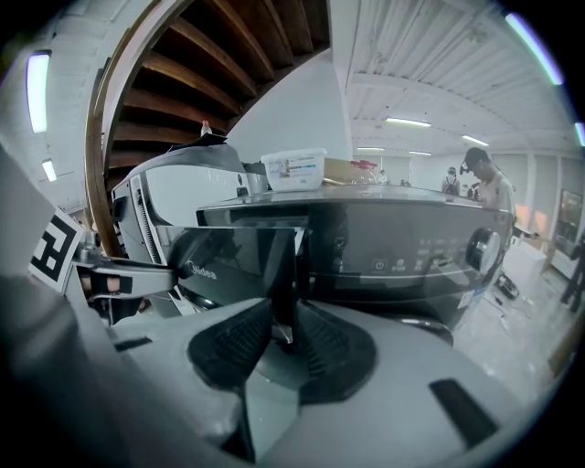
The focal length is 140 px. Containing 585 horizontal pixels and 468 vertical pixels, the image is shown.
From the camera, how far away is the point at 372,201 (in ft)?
0.422

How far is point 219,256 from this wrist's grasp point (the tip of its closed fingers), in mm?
63

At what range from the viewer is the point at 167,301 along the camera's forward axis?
0.498m

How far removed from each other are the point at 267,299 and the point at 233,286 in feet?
0.125

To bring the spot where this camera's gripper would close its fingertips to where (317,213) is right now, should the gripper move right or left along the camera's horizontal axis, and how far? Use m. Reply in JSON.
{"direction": "right", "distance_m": 0.042}

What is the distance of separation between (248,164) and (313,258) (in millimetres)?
1149

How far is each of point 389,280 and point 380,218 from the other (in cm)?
8.1

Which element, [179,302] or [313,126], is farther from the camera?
[313,126]

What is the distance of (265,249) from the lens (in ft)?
0.336

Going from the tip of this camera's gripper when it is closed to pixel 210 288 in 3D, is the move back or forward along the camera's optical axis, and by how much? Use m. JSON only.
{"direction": "forward", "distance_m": 0.022}

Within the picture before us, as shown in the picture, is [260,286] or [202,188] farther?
[202,188]

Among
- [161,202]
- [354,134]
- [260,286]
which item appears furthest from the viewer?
[354,134]

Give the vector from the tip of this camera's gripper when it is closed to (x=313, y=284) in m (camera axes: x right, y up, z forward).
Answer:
(0.044, -0.015, 0.070)

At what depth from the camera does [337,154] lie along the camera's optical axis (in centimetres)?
131.4

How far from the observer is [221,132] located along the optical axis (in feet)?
4.264

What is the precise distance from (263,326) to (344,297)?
0.409 feet

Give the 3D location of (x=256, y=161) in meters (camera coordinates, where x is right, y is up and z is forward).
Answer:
(-0.336, 0.815, 1.430)

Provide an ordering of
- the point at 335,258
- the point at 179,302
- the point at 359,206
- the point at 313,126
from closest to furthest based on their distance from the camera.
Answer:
the point at 359,206 < the point at 335,258 < the point at 179,302 < the point at 313,126

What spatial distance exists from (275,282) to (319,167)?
0.922 ft

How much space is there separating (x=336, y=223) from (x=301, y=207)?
4.6 cm

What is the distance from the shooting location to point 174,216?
390 millimetres

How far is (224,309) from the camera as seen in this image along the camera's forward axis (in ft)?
0.253

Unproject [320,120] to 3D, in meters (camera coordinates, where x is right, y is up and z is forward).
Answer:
(0.359, 1.201, 1.195)

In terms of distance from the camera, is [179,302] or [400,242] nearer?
[400,242]

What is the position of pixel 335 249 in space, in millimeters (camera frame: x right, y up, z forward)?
(58, -19, 155)

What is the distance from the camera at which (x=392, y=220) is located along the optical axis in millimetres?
126

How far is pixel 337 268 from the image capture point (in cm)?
16.0
